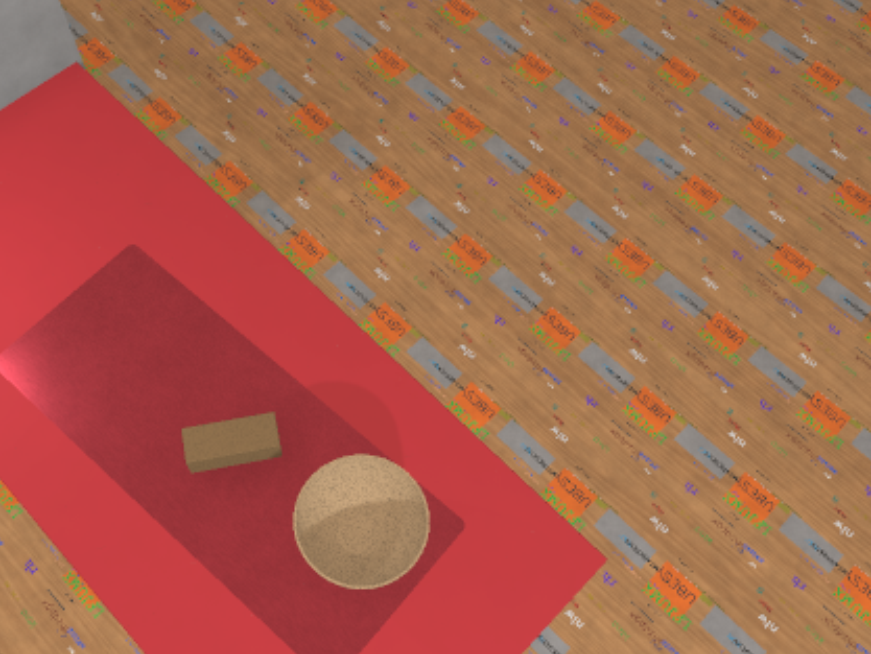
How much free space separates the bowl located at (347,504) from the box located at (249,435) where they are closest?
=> About 7 centimeters
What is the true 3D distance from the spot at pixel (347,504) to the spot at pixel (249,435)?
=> About 17 centimeters
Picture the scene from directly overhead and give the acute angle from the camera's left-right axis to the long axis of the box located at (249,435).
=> About 14 degrees
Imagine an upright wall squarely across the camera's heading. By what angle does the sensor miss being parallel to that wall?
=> About 62 degrees
